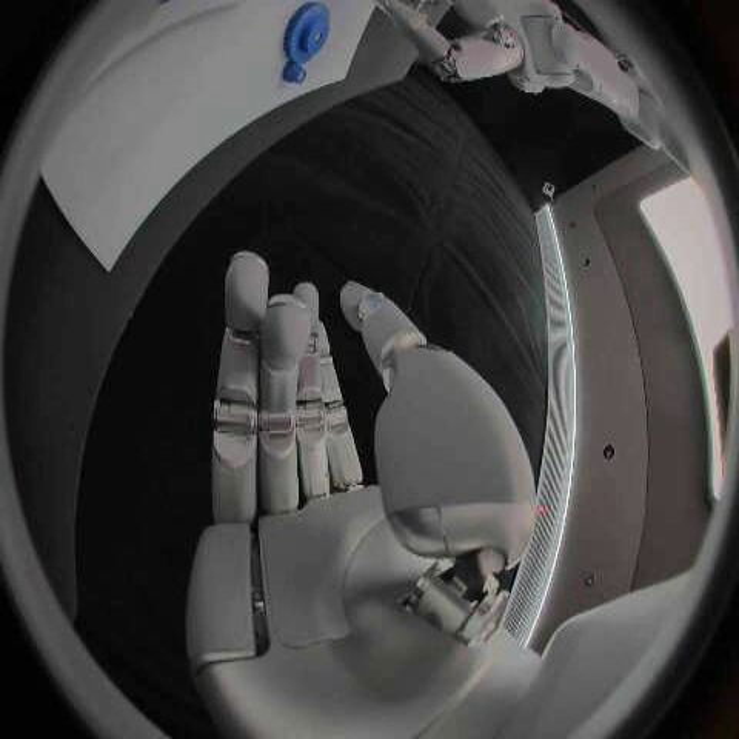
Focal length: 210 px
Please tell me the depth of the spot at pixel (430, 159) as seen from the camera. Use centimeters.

96.3 cm

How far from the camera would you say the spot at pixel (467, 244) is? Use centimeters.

96.4 cm

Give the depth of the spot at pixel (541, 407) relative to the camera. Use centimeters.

115.0 cm

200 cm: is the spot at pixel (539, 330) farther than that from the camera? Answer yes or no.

no

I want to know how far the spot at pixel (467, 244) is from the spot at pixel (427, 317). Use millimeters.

547 mm

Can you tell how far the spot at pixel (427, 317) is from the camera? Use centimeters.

75.4 cm

